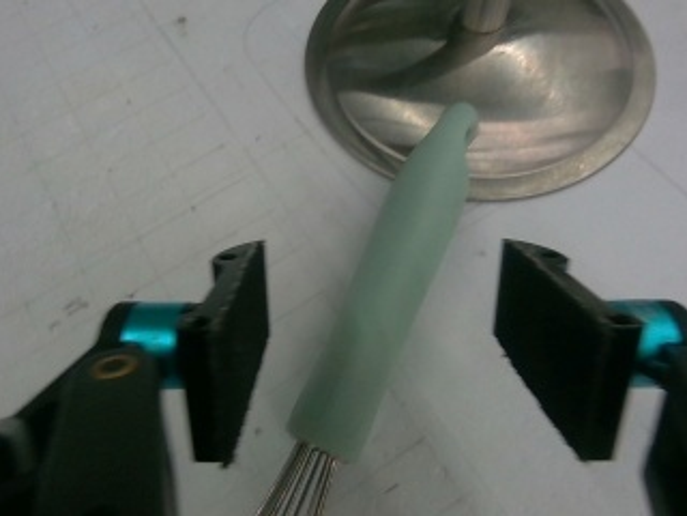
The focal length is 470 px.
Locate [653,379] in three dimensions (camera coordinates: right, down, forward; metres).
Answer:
(0.048, 0.019, 0.073)

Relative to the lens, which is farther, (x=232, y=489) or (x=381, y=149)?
(x=381, y=149)

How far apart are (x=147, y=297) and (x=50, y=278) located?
0.131 feet

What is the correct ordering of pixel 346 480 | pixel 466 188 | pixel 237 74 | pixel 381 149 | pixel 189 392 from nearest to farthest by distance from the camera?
1. pixel 189 392
2. pixel 346 480
3. pixel 466 188
4. pixel 381 149
5. pixel 237 74

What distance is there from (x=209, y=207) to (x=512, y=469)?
0.454 feet

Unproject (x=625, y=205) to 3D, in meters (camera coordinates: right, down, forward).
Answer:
(0.105, -0.020, 0.174)

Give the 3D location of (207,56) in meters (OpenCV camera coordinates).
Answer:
(-0.062, -0.091, 0.210)

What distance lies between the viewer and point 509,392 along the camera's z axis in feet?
0.492

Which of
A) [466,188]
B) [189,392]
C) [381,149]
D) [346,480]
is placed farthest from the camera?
[381,149]

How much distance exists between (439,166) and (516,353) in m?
0.081

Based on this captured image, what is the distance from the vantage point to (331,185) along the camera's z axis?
181mm

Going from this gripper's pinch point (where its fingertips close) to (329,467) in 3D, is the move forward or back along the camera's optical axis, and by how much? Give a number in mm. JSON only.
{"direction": "forward", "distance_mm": 27}

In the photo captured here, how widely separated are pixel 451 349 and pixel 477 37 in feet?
0.432

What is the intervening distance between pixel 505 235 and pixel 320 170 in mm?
74

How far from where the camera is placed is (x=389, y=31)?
0.665 ft

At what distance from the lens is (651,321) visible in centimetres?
7.6

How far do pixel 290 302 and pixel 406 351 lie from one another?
0.143 ft

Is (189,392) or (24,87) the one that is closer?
(189,392)

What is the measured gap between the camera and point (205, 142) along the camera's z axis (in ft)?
0.629

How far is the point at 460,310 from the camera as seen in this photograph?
0.161 metres

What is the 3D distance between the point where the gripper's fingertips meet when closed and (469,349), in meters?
0.060

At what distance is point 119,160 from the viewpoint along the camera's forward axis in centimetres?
19.1

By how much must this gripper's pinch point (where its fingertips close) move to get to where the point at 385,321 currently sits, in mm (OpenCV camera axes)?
(6, 10, 25)

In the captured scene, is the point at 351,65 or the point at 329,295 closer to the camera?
the point at 329,295

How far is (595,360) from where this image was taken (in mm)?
70

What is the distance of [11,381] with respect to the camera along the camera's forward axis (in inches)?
6.19

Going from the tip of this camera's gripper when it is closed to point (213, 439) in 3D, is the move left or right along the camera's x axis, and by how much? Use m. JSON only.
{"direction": "left", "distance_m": 0.027}
